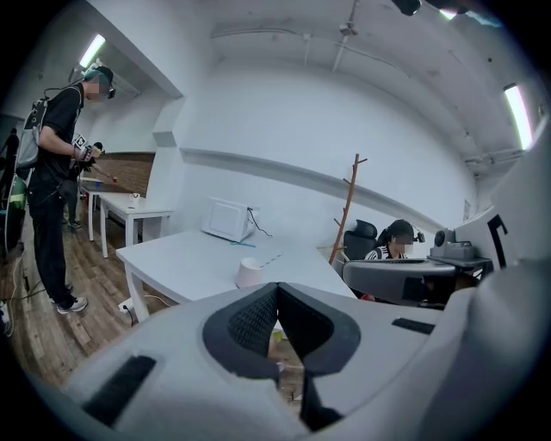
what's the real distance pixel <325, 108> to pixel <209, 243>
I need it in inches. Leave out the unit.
67.2
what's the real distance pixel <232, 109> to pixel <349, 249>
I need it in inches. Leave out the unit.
76.7
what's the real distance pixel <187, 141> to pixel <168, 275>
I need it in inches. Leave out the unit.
62.1
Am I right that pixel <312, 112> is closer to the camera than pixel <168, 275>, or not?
nope
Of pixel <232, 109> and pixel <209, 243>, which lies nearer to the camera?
pixel <209, 243>
